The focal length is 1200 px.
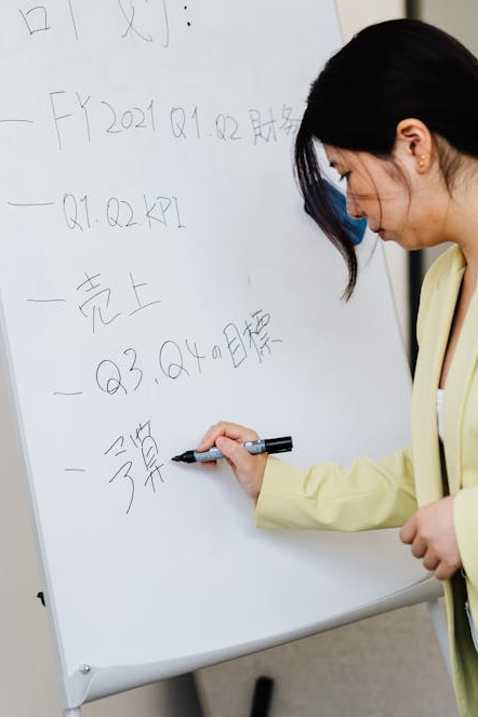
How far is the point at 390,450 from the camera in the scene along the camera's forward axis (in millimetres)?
1778

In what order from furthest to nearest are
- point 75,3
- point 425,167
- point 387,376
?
1. point 387,376
2. point 75,3
3. point 425,167

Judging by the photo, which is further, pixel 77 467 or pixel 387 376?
pixel 387 376

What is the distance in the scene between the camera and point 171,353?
1.54m

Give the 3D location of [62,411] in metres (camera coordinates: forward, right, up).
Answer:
(1.43, -0.21, -0.06)

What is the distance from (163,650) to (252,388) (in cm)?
36

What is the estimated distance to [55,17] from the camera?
1500 mm

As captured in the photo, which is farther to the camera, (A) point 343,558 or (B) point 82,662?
(A) point 343,558

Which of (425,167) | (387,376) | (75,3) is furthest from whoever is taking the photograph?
(387,376)

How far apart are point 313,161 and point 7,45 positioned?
41 centimetres

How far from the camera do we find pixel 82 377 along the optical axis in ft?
4.76

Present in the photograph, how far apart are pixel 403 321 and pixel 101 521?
2307 millimetres

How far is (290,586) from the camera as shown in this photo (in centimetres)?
162

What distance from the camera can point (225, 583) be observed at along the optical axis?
1552 mm

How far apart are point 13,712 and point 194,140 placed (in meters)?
0.96

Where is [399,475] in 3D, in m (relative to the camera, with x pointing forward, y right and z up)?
(1.53, 0.20, -0.15)

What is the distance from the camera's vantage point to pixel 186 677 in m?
2.43

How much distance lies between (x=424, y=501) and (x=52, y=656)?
0.90m

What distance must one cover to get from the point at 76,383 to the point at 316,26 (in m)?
0.71

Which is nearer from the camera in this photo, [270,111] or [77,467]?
[77,467]

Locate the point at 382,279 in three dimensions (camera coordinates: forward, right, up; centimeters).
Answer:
(183, 22, 12)

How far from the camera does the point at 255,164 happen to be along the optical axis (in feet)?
5.55

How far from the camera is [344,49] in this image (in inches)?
49.7
